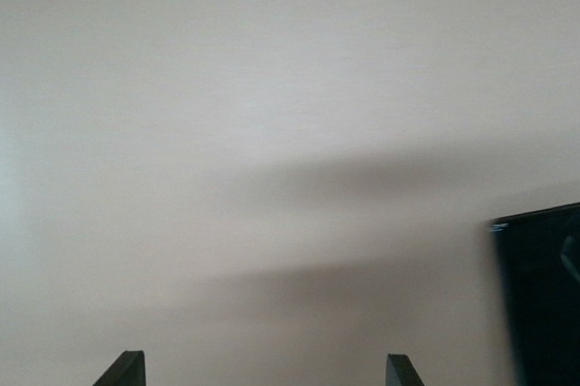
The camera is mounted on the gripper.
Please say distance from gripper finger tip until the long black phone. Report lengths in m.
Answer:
0.202
